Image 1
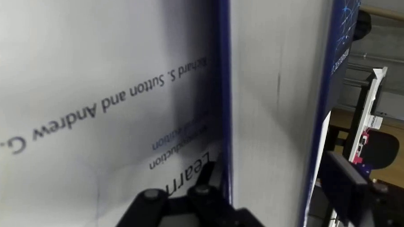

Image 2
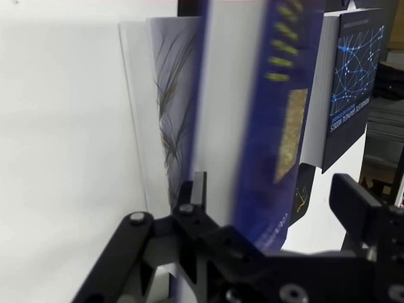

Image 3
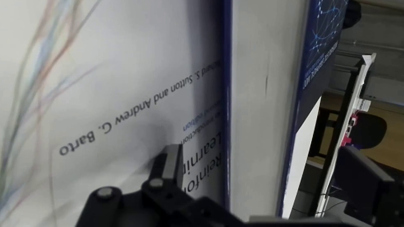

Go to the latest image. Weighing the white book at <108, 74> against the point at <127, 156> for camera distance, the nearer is the white book at <108, 74>.
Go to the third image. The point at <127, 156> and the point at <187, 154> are 5.2 centimeters apart.
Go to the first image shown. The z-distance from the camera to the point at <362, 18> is 283.2 centimeters.
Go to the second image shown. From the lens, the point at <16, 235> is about 19.7 centimeters away.
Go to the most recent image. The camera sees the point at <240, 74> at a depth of 13.5 centimeters.
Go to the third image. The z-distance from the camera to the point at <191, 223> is 8.7 centimeters.
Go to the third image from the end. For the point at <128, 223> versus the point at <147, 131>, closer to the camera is the point at <128, 223>.
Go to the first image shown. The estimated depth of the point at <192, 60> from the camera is 14.0 centimeters.
